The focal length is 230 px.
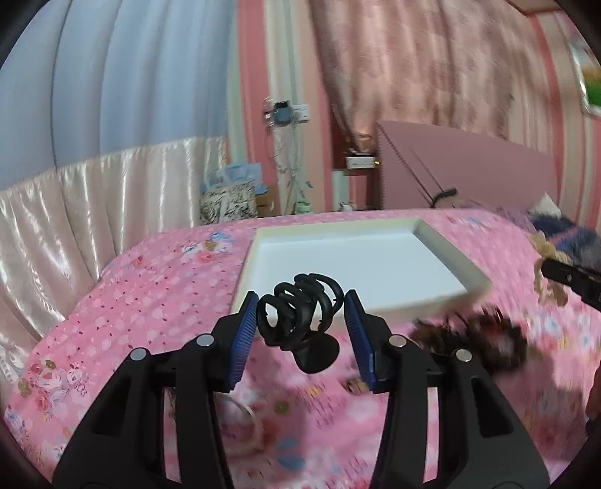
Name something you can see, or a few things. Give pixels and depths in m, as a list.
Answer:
- pink floral bedspread (131, 301): 0.274 m
- white tray (431, 240): 0.390 m

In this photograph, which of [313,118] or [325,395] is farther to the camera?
[313,118]

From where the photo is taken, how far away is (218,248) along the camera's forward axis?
42.5cm

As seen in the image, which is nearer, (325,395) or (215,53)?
(325,395)

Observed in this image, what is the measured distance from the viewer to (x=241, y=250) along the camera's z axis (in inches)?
16.78

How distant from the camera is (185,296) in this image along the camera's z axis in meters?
0.299

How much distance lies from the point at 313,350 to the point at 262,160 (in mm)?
1161

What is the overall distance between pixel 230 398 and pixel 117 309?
229mm

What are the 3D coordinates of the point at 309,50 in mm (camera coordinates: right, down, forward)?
(49, -975, 910)

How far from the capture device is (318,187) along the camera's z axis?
4.001 feet

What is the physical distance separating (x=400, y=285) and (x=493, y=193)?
141.5 cm

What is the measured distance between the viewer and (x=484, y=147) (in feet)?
3.438

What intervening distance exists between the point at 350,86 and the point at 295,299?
46.79 inches

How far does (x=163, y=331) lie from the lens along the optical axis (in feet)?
0.782

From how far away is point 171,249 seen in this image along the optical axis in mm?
429

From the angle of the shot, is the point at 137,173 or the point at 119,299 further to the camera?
the point at 137,173

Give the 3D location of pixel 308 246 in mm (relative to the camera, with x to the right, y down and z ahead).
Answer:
(16, 13, 428)

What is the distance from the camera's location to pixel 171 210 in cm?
61.8
